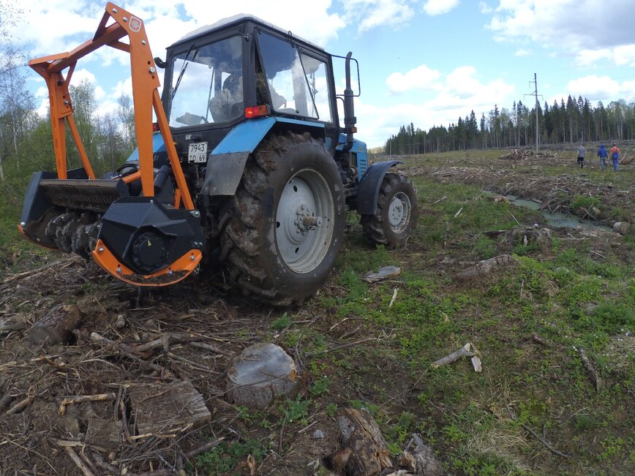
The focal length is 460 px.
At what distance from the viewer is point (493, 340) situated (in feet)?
12.4

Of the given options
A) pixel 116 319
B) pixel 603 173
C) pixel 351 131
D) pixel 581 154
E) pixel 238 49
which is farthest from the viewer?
pixel 581 154

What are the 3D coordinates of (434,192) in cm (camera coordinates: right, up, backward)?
(294, 119, -1198)

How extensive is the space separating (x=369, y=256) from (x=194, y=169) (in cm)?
270

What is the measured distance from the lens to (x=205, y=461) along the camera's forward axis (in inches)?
93.6

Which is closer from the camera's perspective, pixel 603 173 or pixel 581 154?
pixel 603 173

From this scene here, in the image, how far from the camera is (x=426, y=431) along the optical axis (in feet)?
9.31

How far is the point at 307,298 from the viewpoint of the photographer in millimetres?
4373

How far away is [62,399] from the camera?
8.49 ft

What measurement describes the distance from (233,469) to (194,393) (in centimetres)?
52

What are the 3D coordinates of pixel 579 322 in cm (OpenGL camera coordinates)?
(214, -68, -408)

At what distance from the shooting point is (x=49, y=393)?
2.64 meters

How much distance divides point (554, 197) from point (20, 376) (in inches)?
388

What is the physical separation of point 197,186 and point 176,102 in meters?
1.27

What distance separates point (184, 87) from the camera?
4.62 m

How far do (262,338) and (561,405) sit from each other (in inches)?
79.8

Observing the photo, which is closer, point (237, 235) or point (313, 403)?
point (313, 403)

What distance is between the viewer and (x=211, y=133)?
14.1 feet

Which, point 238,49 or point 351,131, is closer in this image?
point 238,49

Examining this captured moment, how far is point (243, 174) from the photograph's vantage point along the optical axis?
368cm

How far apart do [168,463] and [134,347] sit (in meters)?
0.99

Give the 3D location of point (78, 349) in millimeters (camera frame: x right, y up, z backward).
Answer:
(-1622, -750, -3035)

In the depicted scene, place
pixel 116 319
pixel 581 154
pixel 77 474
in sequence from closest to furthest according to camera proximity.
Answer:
pixel 77 474
pixel 116 319
pixel 581 154
